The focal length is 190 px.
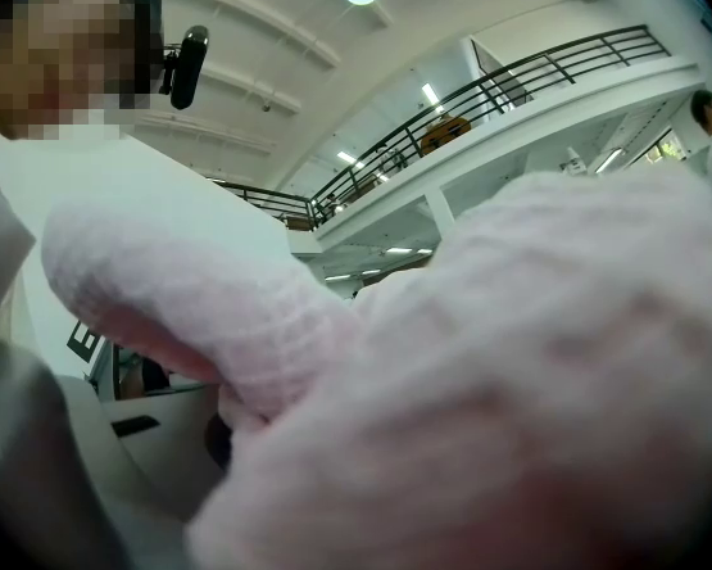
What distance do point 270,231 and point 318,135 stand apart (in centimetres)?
372.7

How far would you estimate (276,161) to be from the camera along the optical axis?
4758 mm

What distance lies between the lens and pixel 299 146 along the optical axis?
411.4cm

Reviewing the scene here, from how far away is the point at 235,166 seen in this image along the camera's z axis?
189.13 inches

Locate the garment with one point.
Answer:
(525, 397)

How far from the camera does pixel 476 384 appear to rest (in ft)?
0.33

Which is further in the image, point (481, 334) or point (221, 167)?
point (221, 167)

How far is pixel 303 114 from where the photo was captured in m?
3.81

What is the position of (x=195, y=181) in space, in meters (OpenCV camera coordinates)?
(-1.141, -0.716, 1.027)

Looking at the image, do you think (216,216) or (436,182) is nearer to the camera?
(216,216)

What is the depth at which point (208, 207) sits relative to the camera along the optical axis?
106.9cm

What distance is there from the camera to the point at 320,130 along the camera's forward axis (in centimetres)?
363.6

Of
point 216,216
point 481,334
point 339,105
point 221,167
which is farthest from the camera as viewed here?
point 221,167

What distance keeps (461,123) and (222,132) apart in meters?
5.44

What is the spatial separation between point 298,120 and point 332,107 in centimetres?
125.8

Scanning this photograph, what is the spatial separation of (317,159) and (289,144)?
1419 mm

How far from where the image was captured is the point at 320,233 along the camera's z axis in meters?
3.79

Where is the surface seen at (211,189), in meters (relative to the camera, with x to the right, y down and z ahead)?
(-1.056, -0.681, 1.114)
